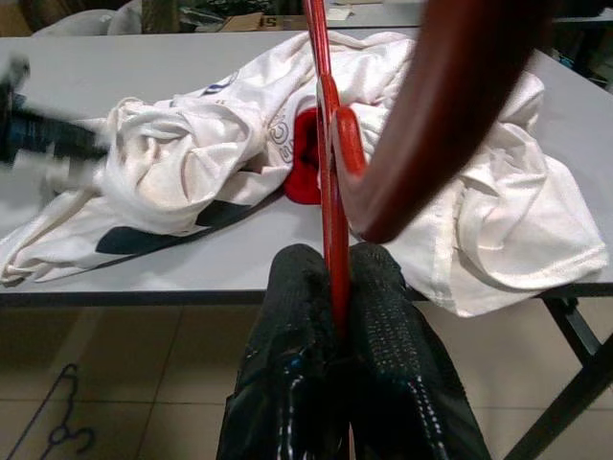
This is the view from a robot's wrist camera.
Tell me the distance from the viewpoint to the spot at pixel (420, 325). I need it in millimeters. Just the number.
64
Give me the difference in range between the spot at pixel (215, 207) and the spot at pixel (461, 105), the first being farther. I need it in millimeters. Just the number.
258
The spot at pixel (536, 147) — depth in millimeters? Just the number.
282
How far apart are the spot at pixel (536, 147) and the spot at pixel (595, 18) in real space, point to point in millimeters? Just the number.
810
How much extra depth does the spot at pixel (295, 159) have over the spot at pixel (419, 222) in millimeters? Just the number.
73
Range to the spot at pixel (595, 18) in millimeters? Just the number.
829
